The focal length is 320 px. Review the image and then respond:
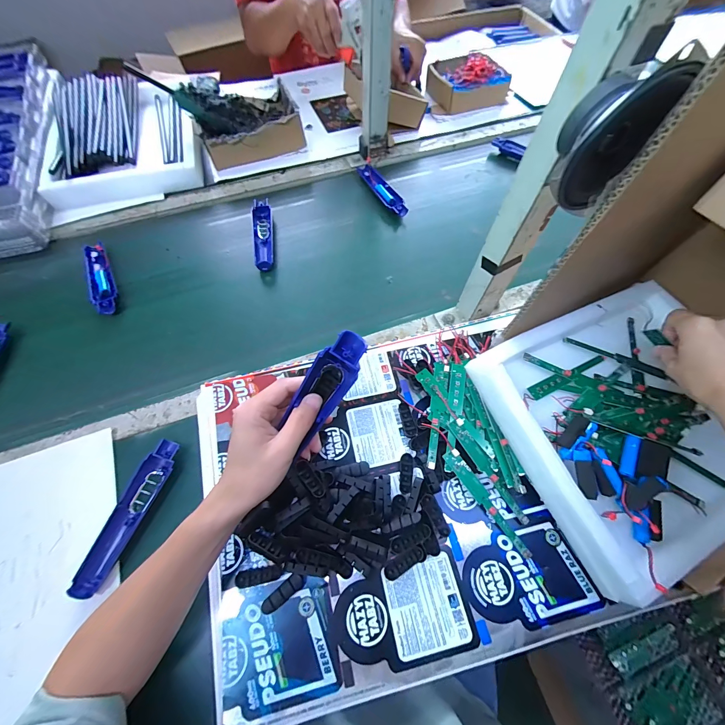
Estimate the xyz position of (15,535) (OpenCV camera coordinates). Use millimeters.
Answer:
(-520, 260, 486)

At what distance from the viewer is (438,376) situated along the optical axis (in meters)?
0.45

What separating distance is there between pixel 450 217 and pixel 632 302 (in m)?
0.34

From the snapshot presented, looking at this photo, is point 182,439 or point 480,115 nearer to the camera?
point 182,439

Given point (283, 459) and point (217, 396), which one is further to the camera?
point (217, 396)

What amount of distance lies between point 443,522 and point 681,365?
11.75 inches

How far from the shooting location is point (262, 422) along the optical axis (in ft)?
0.94

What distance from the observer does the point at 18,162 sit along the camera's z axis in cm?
61.5

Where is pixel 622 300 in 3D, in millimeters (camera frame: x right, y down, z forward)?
(397, -94, 494)

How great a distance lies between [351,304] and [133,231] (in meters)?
0.43

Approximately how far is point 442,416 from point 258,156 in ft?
2.21

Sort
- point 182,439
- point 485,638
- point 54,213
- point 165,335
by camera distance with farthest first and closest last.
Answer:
point 54,213 > point 165,335 > point 182,439 > point 485,638

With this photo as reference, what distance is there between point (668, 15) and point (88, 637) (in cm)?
63.9

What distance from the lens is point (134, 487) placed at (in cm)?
39.9

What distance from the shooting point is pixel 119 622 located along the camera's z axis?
0.911 feet

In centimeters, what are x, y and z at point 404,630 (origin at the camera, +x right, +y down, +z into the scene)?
(4.4, 28.2, 34.1)

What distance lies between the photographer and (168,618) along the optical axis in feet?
0.97

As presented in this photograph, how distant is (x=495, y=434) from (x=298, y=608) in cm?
29.9

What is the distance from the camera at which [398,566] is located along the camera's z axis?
1.180 feet

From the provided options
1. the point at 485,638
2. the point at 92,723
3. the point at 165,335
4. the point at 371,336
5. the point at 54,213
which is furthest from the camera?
the point at 54,213

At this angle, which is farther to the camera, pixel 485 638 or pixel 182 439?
pixel 182 439

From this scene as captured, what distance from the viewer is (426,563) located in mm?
369

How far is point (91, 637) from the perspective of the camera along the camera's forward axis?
0.28 m
